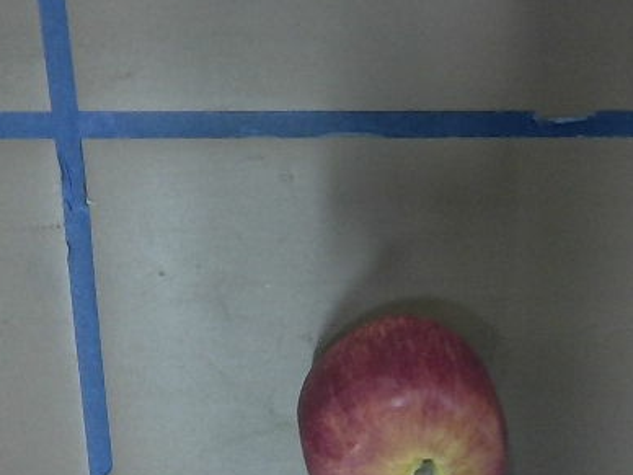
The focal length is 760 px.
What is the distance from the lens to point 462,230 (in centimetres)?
29.0

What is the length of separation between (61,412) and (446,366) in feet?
0.542

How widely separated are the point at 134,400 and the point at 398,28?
0.596 ft

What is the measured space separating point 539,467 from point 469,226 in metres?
0.109

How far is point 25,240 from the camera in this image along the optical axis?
30.2 centimetres

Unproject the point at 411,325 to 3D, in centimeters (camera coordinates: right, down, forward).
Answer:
(3.5, 3.3, 27.7)

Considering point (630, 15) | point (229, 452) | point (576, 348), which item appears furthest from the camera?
point (229, 452)

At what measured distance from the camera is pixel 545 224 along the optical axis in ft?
0.942

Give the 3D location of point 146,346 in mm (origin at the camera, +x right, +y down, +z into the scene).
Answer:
(-68, 44, 310)

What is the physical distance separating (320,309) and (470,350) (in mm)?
61

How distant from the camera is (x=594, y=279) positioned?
0.291 m

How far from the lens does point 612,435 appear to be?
12.03 inches

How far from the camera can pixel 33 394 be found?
1.043 ft

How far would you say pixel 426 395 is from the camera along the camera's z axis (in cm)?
24.4

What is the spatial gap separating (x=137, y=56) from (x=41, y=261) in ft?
0.293

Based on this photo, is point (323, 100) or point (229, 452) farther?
point (229, 452)

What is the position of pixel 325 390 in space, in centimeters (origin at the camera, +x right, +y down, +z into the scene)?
(0.3, 5.2, 25.8)

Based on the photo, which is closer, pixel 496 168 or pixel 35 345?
pixel 496 168

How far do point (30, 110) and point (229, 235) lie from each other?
0.283 ft

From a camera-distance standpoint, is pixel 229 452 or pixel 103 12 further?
pixel 229 452

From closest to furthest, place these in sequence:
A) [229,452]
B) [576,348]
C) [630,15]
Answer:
[630,15] < [576,348] < [229,452]

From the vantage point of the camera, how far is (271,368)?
0.309 m

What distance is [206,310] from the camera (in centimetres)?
30.5
